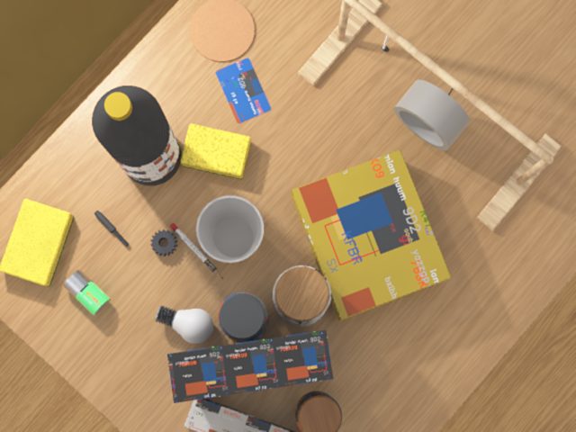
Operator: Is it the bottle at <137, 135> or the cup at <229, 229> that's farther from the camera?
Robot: The farther one is the cup.
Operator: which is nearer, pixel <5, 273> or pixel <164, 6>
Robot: Pretty sure it's pixel <5, 273>.
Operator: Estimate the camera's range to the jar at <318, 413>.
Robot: The depth is 136 centimetres.
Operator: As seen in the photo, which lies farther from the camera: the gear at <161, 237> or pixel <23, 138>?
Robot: Pixel <23, 138>, it's more distant.
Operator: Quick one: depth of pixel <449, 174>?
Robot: About 154 centimetres from the camera.
